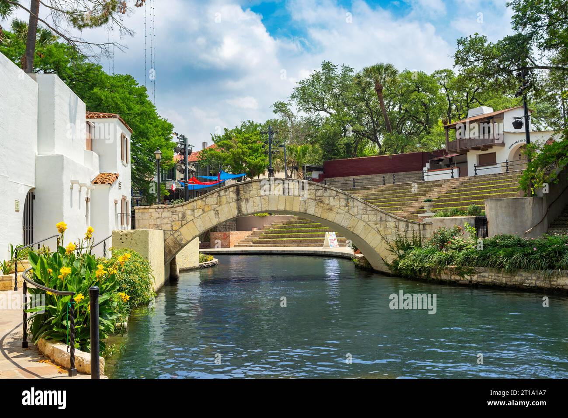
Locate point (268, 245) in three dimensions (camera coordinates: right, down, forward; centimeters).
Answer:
(-110, 271, 3781)

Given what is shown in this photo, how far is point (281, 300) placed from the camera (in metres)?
15.5

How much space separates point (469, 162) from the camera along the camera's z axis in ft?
140

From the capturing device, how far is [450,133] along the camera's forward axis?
47094 mm

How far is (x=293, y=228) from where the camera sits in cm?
4006

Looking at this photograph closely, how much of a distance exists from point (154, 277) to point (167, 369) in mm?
8130

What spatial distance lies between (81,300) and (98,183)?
572 inches

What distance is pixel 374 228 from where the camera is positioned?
1972cm

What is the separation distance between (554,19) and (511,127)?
23970 millimetres

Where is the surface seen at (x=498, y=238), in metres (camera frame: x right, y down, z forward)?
(7.19, 0.99, 17.30)

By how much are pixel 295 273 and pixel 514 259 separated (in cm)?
997

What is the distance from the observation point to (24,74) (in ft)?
53.7

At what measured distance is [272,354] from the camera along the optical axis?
9.16 m

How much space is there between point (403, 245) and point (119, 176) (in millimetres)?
12956

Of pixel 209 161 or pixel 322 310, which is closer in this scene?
pixel 322 310

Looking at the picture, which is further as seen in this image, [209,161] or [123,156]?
[209,161]

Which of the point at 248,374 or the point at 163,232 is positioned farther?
the point at 163,232

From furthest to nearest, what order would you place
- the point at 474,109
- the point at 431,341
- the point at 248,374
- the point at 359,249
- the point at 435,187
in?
the point at 474,109, the point at 435,187, the point at 359,249, the point at 431,341, the point at 248,374

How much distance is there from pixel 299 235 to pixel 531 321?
27.5 meters

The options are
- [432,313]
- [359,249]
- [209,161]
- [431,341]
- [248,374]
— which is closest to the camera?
[248,374]

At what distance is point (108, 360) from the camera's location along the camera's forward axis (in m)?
8.55

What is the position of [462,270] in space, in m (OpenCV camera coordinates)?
(5.83, 2.02, 16.84)

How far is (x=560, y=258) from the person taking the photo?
14.8 m
